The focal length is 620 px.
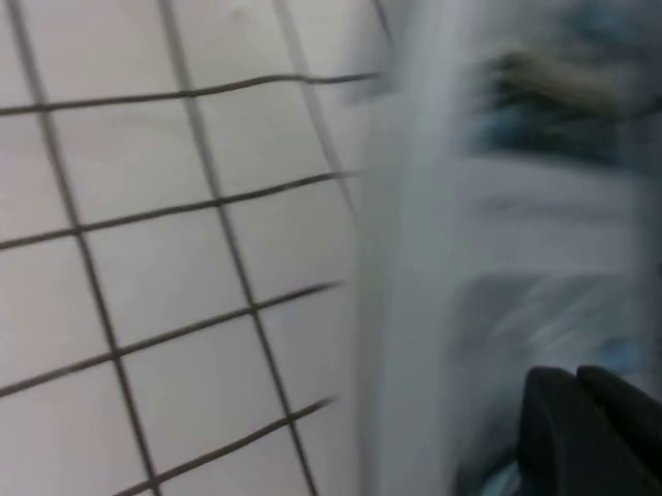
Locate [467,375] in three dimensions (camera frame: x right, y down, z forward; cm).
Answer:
(6.9, 5.9, 31.0)

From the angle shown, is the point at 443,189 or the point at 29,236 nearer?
the point at 29,236

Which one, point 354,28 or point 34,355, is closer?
point 34,355

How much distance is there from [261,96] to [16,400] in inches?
6.58

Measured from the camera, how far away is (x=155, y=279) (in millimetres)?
253

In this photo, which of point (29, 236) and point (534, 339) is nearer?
point (29, 236)

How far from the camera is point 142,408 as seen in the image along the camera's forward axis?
0.238m

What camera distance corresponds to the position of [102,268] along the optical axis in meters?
0.243

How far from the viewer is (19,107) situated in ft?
0.800

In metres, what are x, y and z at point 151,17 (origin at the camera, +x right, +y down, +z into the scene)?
(-0.078, -0.107, 0.280)

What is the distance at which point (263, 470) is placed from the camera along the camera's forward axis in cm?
25.4

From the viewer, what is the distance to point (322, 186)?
0.301m

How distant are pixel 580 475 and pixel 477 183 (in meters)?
0.277

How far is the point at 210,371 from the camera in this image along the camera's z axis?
0.254 metres

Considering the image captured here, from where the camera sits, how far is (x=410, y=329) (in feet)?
0.990

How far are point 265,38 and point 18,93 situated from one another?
0.117m

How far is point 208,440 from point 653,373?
0.859 feet

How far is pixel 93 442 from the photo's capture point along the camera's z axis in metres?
0.228

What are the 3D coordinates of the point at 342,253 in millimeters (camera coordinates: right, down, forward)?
(8, -1, 297)

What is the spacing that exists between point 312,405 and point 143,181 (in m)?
0.119

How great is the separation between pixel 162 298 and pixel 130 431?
2.05 inches
